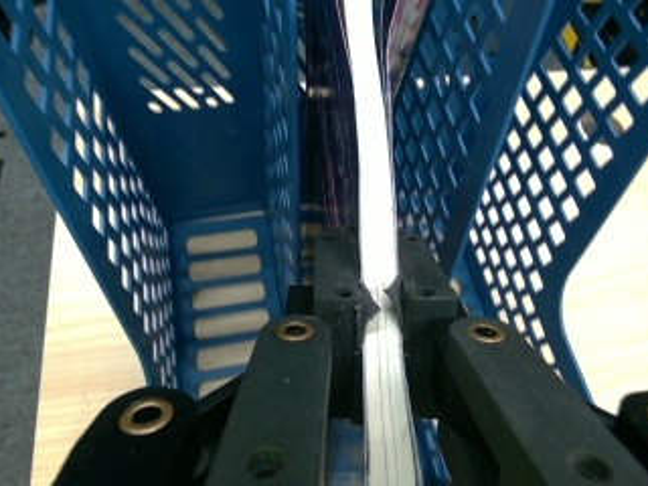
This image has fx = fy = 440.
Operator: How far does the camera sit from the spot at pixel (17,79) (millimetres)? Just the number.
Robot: 132
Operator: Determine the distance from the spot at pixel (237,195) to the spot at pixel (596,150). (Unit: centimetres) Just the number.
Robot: 37.8
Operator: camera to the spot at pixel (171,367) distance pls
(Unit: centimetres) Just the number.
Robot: 29.3
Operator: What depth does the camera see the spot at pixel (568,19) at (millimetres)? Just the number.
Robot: 233
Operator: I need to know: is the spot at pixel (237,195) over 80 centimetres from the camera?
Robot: nope
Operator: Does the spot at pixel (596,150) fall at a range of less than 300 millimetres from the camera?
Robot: nope
